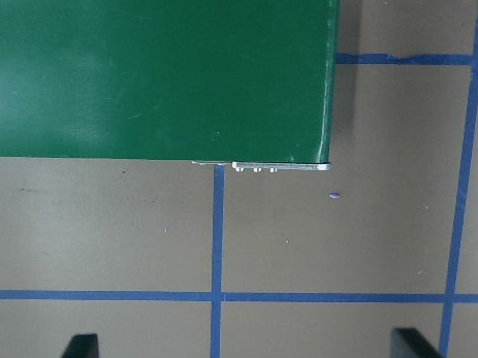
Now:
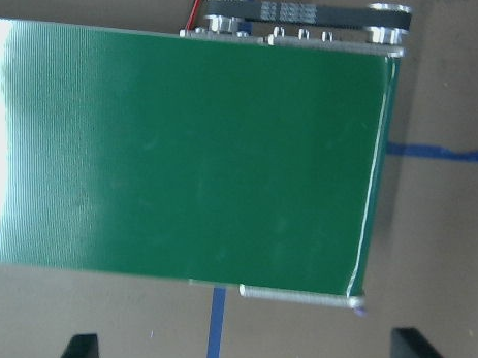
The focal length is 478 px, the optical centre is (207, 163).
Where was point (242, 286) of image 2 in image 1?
[234, 163]
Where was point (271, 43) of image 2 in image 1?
out of view
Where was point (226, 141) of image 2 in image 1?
[213, 47]
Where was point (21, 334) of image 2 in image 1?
[58, 239]
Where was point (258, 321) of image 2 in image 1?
[252, 212]
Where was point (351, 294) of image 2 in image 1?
[321, 162]
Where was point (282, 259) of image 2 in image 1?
[263, 137]
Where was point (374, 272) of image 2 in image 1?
[342, 163]
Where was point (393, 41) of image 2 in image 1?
out of view
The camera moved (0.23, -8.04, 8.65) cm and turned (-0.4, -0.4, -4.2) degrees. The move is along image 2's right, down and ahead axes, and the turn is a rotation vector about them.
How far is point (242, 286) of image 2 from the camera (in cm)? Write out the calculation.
Same point in image 1: (234, 163)
Lens distortion: small
Corrected for the turn = (234, 163) rotated by (0.4, 0.4, 4.2) degrees = (237, 162)
Parallax in y = 162 - 286 = -124 px
Pixels from centre = 162 - 163 = -1 px
Depth = (focal length · move down - pixels from centre · move ahead) / parallax = (478 · (-8.04) - (-1) · 8.65) / (-124) = (-3843.12 - (-8.65)) / (-124) = -3834.47 / (-124) = 30.9 cm
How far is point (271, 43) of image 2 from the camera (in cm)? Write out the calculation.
Same point in image 1: out of view, so can't triangulate
Depth ≈ 27.4 cm
